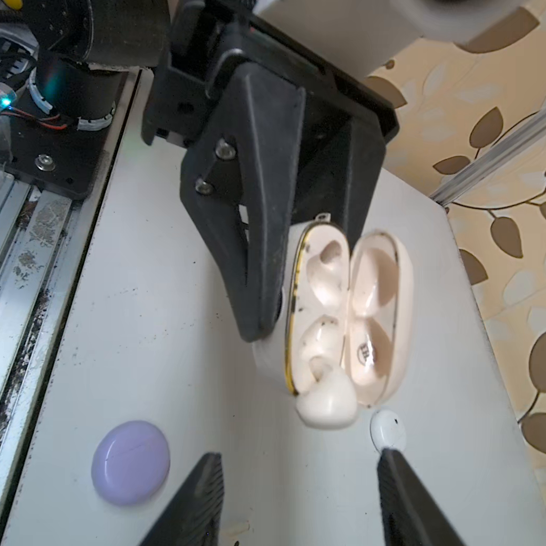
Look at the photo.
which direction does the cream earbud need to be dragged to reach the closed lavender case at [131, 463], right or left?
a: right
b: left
b
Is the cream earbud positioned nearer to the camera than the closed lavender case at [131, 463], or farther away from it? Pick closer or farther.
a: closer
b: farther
a
